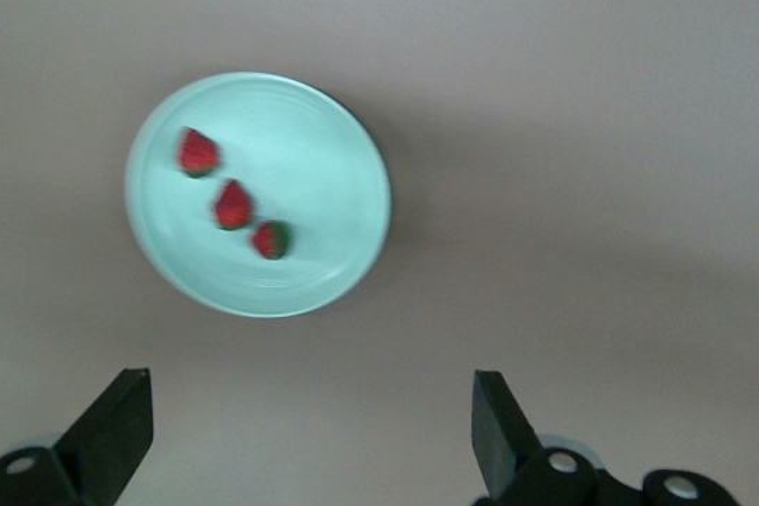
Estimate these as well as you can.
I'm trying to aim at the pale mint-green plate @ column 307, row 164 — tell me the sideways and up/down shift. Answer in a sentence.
Shift 0.022 m to the left and 0.049 m up.

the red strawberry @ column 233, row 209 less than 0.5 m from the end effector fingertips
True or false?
True.

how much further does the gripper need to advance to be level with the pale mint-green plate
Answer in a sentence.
The pale mint-green plate is 0.270 m ahead.

